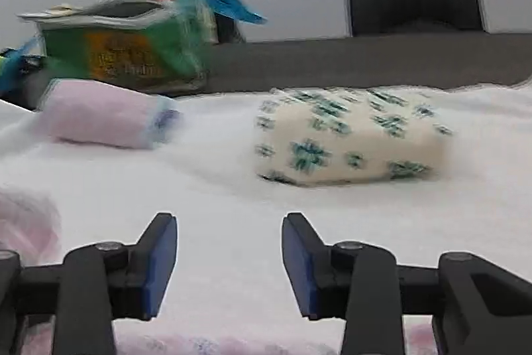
[request] Please tell me how long the pink garment at <82, 111> is. Give it in centimeters. Just the number.
[reply] 17.2
